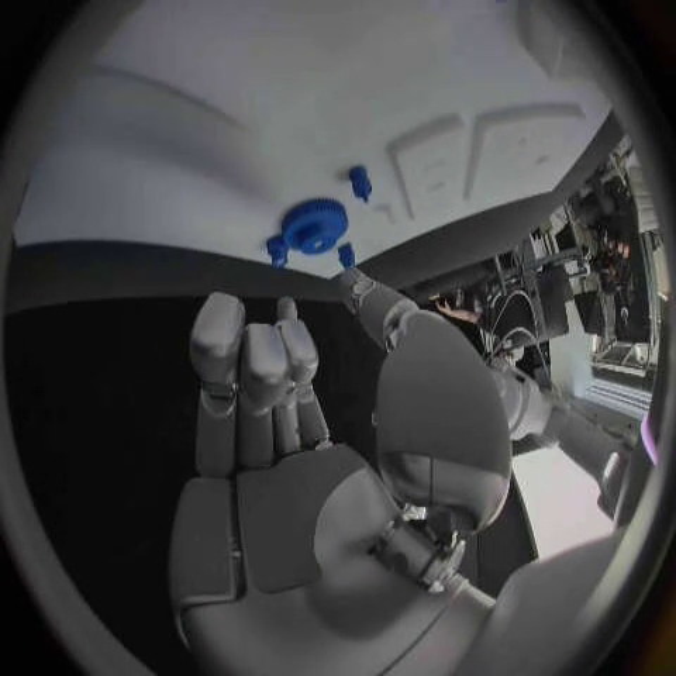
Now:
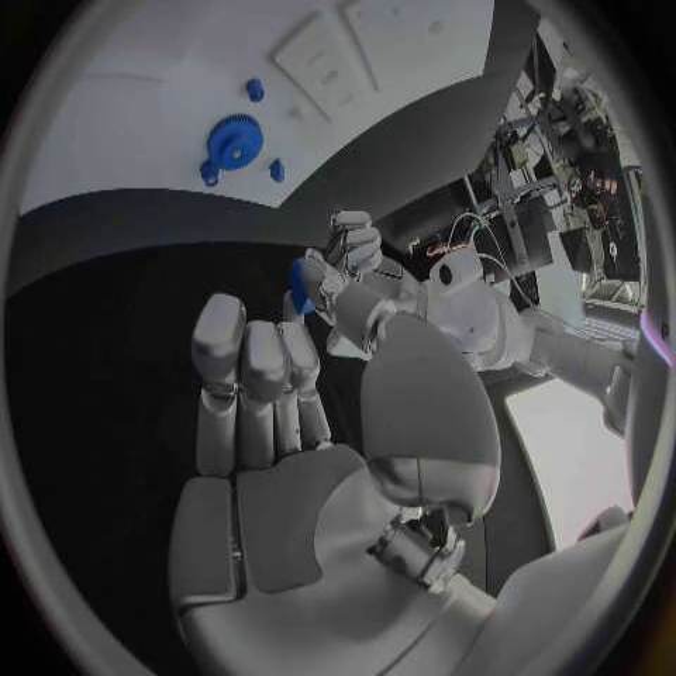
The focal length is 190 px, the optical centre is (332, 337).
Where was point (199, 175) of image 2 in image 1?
[265, 249]
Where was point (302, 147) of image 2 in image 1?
[375, 236]
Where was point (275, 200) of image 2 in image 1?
[332, 274]
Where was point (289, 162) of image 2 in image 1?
[357, 247]
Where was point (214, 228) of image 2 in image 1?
[261, 290]
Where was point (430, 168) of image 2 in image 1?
[473, 252]
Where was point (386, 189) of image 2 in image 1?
[429, 266]
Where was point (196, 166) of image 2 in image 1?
[263, 240]
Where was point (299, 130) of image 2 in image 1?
[380, 223]
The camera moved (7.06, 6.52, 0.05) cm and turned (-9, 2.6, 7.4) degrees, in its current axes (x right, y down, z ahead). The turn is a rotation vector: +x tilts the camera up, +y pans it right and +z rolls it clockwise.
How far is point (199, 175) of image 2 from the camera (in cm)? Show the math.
Match in image 1: (265, 249)
Lens distortion: too large to triangulate
Estimated depth ≈ 16.2 cm
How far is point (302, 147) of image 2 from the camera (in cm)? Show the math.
Match in image 1: (375, 236)
Lens distortion: too large to triangulate
Estimated depth ≈ 20.8 cm
